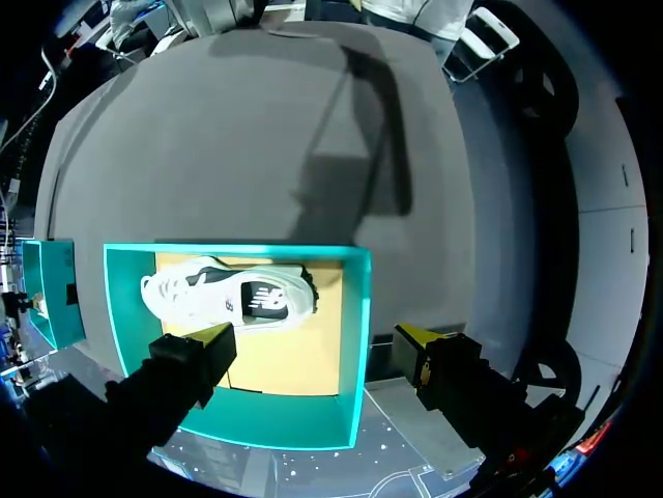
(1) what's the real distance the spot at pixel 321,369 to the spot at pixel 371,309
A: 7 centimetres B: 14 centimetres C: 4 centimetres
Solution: B: 14 centimetres
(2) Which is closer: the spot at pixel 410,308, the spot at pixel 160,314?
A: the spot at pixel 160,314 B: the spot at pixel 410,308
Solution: A: the spot at pixel 160,314
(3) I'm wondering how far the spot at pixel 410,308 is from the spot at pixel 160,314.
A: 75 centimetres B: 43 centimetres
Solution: B: 43 centimetres
